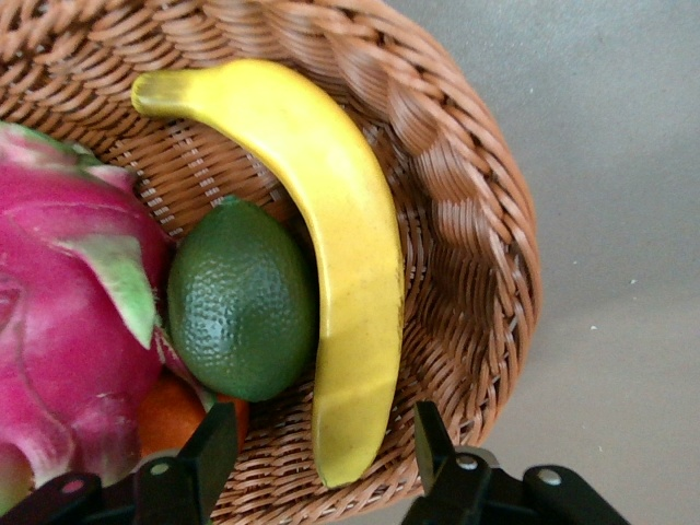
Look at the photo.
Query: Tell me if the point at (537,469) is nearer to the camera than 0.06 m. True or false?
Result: false
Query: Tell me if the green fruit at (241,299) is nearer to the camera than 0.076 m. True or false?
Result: false
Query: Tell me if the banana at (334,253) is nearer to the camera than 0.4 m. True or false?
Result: true
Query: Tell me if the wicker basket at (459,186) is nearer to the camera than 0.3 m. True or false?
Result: true
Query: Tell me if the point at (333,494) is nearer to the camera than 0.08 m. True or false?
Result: false
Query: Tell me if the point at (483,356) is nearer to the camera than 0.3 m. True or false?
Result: true
